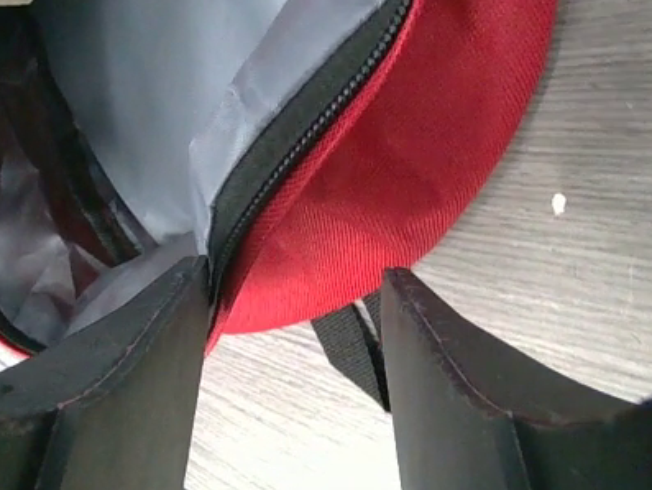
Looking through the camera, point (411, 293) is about 123 mm away.
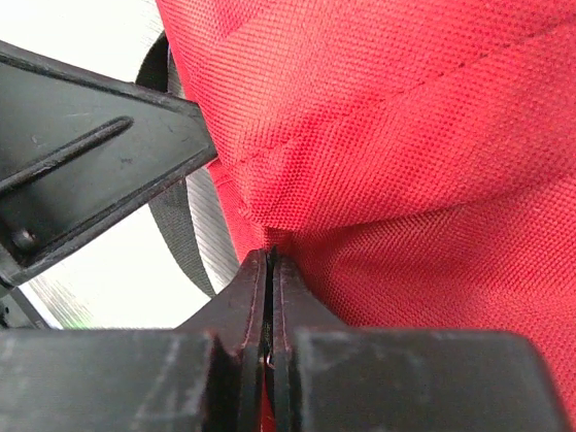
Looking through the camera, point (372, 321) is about 128 mm away.
